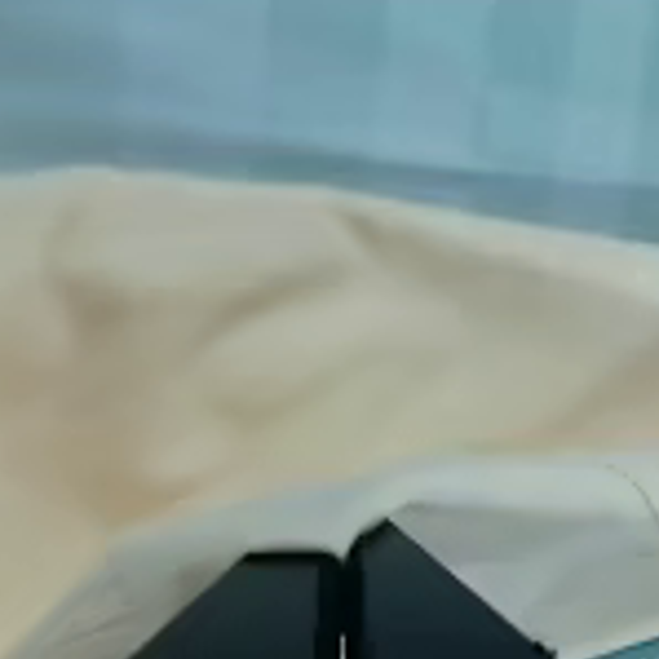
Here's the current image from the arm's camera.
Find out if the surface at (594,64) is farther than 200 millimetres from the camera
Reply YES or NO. YES
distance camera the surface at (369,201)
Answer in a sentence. The surface at (369,201) appears at a camera distance of 305 millimetres.
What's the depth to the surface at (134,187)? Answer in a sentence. The surface at (134,187) is at a depth of 261 millimetres.
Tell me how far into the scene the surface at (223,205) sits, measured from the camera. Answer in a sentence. The scene depth at the surface at (223,205) is 276 millimetres.
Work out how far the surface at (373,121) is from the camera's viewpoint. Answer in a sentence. The photo places the surface at (373,121) at a depth of 301 millimetres.
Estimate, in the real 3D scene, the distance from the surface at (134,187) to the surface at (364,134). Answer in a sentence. The vector from the surface at (134,187) to the surface at (364,134) has a length of 72 millimetres.
